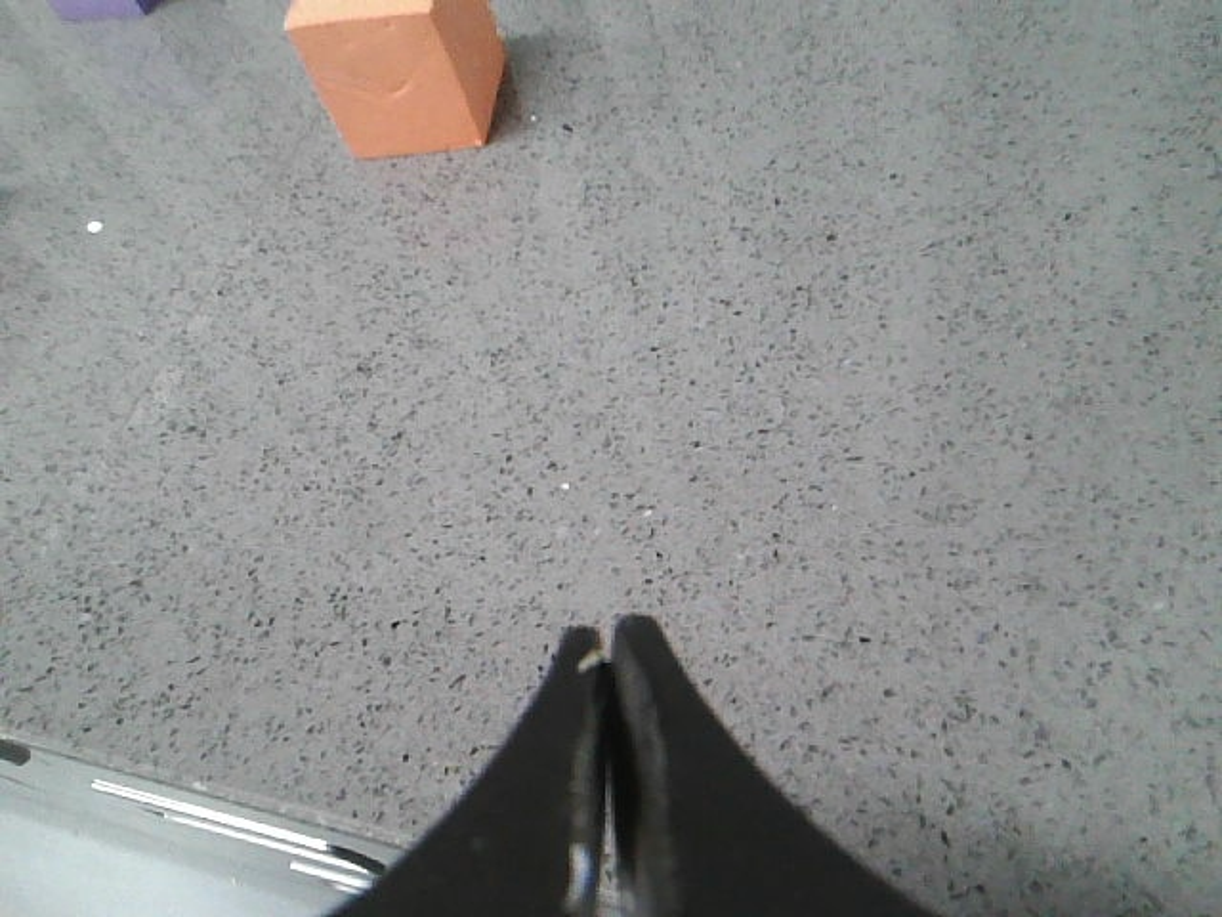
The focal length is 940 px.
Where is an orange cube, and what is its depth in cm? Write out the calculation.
Pixel: (405, 71)
Edge pixels: (312, 79), (499, 79)
Size in the image = 499 - 312 = 187 px
Actual size ≈ 7.8 cm
Depth = focal length * actual size / size in the image = 940 * 7.8 / 187 = 39.2 cm
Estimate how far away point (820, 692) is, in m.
0.238
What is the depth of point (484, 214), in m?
0.369
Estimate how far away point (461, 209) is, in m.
0.373
